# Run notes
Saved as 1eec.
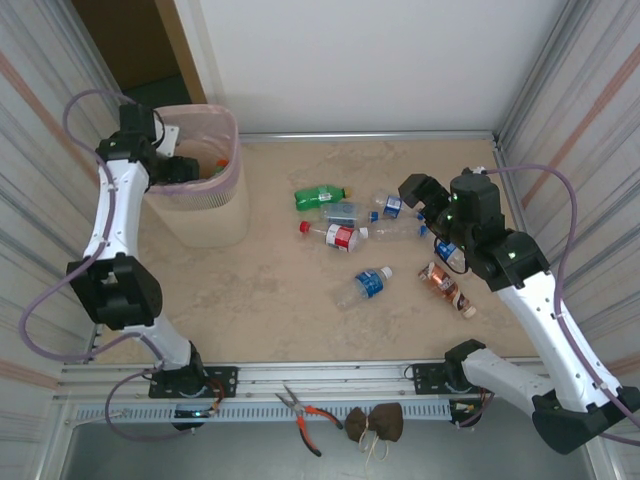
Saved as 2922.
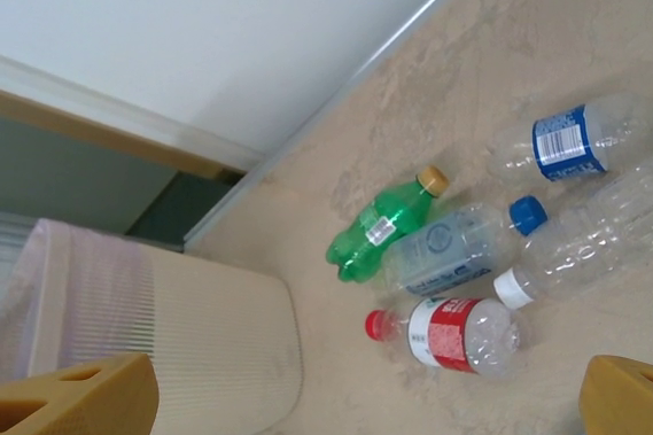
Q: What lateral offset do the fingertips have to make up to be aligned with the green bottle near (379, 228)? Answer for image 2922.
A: 10 millimeters right
